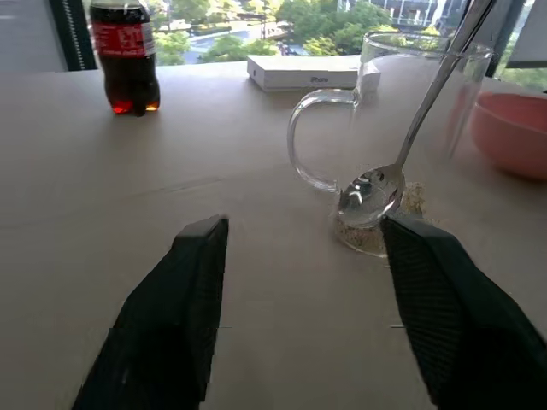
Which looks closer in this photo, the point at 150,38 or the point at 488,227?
the point at 488,227

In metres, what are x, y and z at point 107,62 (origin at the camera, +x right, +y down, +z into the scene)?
(-0.163, -0.138, 0.318)

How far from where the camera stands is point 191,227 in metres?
0.089

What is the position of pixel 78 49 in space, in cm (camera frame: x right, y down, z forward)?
(-39.0, -30.9, 64.8)

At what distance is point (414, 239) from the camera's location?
0.263ft

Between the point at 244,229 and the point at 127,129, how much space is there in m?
0.198

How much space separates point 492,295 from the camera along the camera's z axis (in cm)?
6.2

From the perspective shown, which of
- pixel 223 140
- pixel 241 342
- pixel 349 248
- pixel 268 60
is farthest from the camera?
pixel 268 60

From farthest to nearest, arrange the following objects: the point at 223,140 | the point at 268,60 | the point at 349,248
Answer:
the point at 268,60, the point at 223,140, the point at 349,248

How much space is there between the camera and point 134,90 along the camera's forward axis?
0.339 metres

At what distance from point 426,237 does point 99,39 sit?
34.1cm

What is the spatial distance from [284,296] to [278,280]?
0.038 ft

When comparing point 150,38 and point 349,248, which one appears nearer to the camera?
point 349,248

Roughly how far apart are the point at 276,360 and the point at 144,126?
0.283 meters

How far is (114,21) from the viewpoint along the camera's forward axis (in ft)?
0.981

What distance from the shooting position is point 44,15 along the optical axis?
60.7 cm

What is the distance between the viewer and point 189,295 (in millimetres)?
63

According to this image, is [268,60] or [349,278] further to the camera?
[268,60]

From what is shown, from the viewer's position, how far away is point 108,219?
0.668ft

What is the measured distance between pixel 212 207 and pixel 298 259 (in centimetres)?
7.2

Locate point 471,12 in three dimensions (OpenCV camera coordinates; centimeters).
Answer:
(8.1, -8.2, 14.0)

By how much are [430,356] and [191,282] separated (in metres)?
0.052

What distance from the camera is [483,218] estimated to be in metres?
0.226
